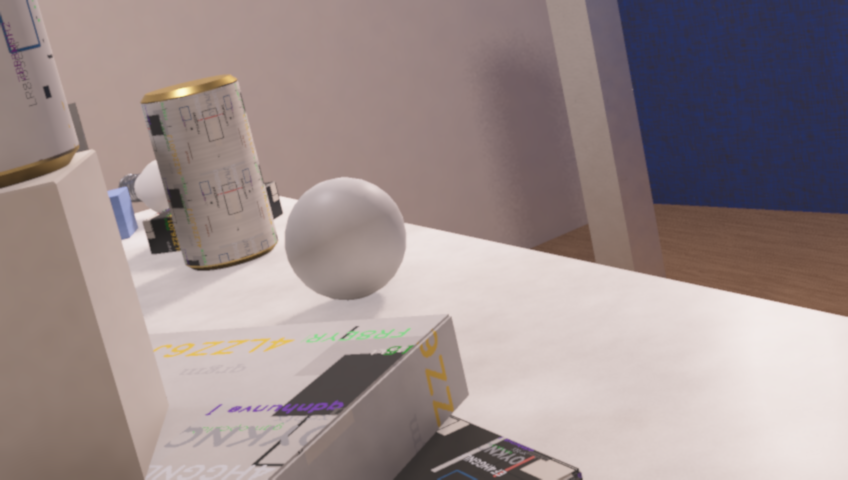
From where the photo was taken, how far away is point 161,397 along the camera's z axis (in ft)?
1.309

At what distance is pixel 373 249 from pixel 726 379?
0.764 ft

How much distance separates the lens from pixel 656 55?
4.269m

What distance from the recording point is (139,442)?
35.3cm

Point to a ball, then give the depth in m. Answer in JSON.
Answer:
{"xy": [345, 238], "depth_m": 0.616}

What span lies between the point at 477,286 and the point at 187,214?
0.248 metres

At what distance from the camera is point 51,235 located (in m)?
0.330

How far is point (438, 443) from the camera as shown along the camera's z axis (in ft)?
1.354

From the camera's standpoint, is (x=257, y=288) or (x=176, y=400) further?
(x=257, y=288)

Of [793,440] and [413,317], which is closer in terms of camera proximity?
[793,440]

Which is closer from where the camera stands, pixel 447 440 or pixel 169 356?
pixel 447 440

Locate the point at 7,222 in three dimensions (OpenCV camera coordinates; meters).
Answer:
(-0.115, -0.005, 0.328)

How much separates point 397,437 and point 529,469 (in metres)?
0.047

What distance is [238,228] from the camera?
78.9cm

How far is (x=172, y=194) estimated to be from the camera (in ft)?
2.592

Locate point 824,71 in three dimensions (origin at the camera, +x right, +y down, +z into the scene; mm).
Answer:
(1258, -529, 3740)

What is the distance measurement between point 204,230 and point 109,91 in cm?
266.8

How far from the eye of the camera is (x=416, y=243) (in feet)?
2.451
